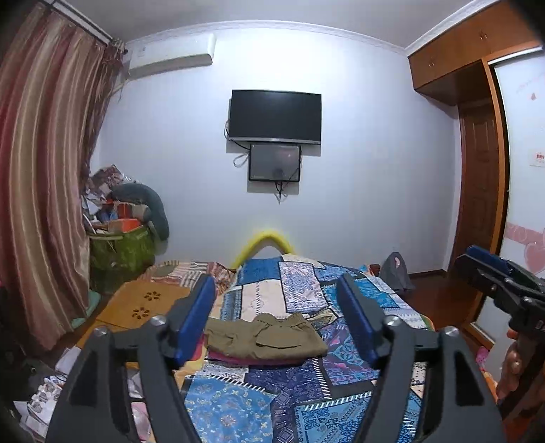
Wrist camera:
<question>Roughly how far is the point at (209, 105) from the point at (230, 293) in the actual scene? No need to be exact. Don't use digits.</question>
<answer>One hundred fifty-one centimetres</answer>
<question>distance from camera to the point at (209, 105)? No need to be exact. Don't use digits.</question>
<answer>One hundred fifty-nine centimetres</answer>
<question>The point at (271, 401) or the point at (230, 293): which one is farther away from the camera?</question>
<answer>The point at (230, 293)</answer>
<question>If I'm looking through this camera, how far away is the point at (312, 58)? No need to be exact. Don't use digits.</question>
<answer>One hundred fifty-three centimetres</answer>
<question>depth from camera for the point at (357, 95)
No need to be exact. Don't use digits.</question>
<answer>One hundred sixty-two centimetres</answer>
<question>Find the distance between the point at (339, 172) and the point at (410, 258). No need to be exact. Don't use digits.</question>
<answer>One hundred twenty-five centimetres</answer>
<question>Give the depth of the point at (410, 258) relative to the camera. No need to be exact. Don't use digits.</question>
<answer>One hundred ninety-seven centimetres</answer>
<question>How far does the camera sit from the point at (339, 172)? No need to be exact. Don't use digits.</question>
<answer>One hundred seventy-five centimetres</answer>
